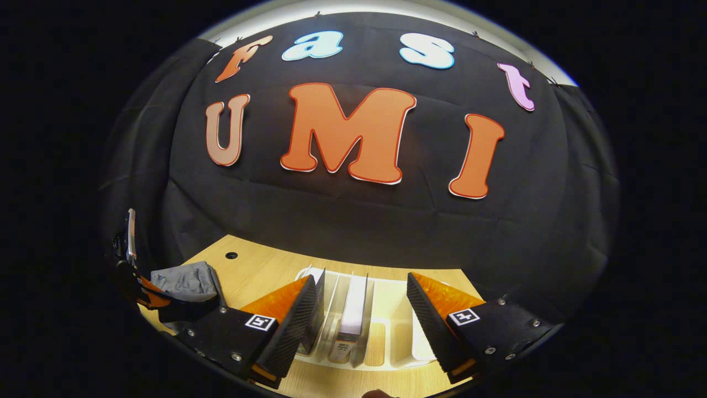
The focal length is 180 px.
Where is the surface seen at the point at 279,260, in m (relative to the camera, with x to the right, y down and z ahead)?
(-0.300, 0.253, 0.625)

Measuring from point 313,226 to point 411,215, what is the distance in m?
0.339

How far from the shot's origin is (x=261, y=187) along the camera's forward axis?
1.885 ft

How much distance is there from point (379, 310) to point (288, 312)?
40.2cm

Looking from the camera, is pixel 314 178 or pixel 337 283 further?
pixel 314 178

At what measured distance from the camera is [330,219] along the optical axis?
59.1 centimetres

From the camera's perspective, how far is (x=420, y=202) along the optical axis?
1.715ft

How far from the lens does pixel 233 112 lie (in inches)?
17.68

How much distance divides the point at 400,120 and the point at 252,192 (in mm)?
576

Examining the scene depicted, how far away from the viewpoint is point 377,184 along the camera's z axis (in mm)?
516

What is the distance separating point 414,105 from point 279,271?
0.741 metres

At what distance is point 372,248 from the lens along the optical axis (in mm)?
620

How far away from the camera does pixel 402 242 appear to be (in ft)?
1.957

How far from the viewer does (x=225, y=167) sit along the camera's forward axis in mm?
551

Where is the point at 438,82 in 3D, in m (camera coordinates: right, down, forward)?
(0.247, -0.409, 0.364)

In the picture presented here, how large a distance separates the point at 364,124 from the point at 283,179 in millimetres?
326

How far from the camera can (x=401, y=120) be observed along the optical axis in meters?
0.425

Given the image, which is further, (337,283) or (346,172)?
(346,172)

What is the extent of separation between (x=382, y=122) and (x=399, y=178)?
0.187m

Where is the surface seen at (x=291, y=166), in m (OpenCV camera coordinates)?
(-0.200, -0.134, 0.525)
